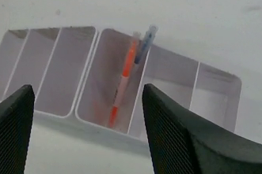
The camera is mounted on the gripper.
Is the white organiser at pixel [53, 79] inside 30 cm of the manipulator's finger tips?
yes

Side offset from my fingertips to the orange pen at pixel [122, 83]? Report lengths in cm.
right 3.3 cm

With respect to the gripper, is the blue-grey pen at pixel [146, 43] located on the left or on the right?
right

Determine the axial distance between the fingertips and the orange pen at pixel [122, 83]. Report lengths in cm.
approximately 9.1 cm

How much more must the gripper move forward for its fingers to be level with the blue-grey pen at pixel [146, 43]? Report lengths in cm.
approximately 11.8 cm

